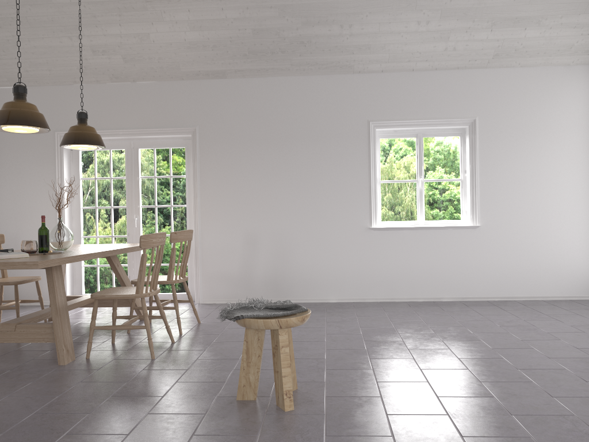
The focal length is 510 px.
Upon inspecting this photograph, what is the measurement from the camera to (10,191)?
6.17 meters

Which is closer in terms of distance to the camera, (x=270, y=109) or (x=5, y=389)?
(x=5, y=389)

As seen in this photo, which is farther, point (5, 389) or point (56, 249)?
point (56, 249)

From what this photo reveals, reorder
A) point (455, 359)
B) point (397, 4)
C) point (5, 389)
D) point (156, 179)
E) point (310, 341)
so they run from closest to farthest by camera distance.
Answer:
point (5, 389) → point (455, 359) → point (310, 341) → point (397, 4) → point (156, 179)

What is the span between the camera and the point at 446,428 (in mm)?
2363

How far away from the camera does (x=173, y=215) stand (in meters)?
6.26

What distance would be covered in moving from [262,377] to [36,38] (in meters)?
4.63

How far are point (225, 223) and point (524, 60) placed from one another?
12.7 ft

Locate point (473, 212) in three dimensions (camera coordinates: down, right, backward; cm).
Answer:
(-10, 205, -585)

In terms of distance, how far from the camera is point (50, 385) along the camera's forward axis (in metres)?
3.10

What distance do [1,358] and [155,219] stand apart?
9.04 feet

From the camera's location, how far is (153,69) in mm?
5899

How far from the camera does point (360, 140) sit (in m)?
5.90

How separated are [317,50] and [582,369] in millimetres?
4034

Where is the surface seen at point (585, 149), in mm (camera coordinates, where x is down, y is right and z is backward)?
(-806, 3279, -5741)

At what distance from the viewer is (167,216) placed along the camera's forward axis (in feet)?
20.6

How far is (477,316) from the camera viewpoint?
16.1 feet

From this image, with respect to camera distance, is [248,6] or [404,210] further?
[404,210]

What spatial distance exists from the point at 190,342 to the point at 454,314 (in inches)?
102

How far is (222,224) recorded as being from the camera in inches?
236

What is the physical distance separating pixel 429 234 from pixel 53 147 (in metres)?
4.57

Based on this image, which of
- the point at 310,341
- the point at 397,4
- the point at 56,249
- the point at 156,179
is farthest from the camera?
the point at 156,179

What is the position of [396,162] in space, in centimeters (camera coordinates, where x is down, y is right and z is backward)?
(-70, 122, -608)
